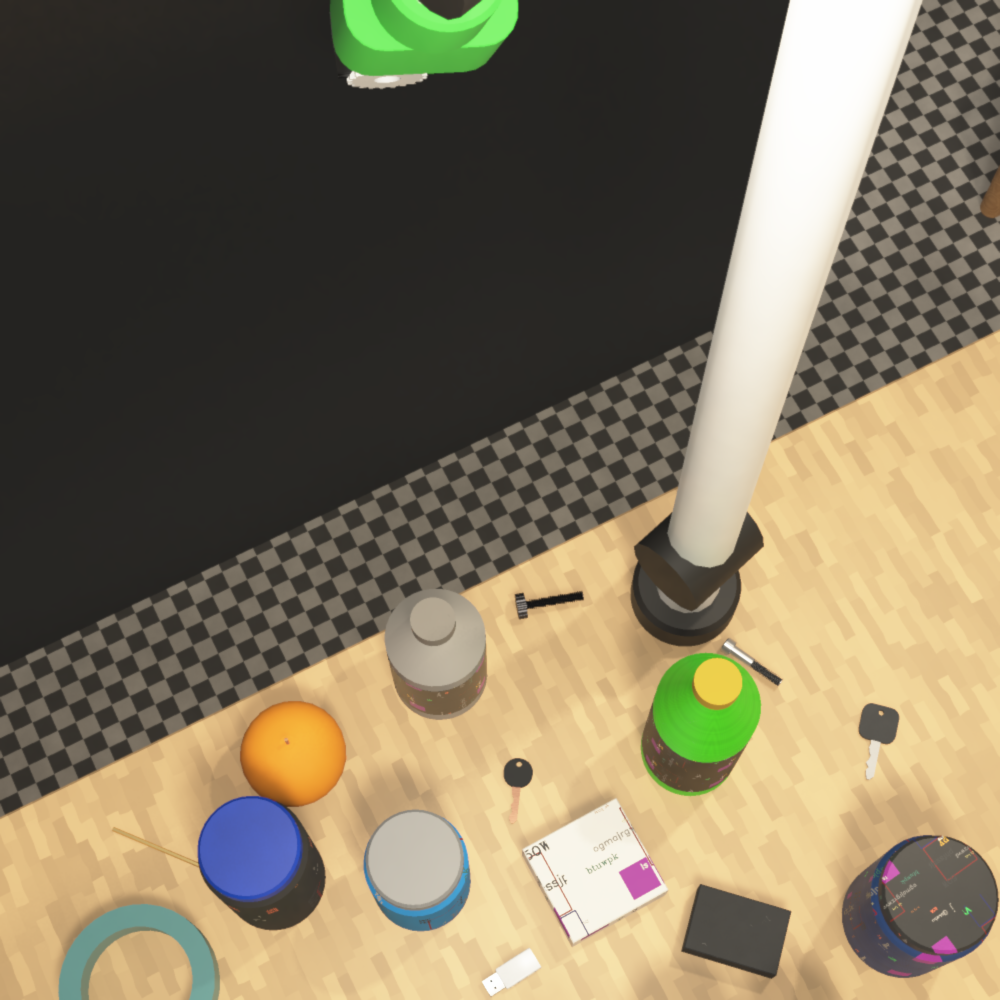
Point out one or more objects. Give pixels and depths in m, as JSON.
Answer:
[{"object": "bottle", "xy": [699, 723], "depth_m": 1.119}, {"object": "block", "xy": [736, 931], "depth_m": 1.203}]

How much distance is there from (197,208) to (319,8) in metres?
0.213

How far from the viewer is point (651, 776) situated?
126.3cm

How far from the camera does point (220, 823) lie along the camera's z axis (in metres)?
1.113

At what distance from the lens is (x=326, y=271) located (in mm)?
1535

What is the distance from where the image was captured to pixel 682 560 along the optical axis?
117.1 centimetres

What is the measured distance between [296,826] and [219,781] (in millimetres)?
169

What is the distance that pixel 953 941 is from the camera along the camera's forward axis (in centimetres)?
109.7

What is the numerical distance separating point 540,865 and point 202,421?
2.112 feet

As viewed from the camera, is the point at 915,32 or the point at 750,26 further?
the point at 915,32

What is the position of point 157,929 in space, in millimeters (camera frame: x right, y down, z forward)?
(-236, 296, 1208)

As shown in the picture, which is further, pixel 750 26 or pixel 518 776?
pixel 750 26

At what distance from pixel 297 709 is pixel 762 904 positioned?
34.9cm

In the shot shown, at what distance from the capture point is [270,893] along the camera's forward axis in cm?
109.9

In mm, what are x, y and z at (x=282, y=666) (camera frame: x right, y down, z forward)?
(-244, 187, 1970)

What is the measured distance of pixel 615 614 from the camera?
1309 millimetres

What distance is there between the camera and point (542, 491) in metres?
2.043

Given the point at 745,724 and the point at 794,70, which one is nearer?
the point at 794,70
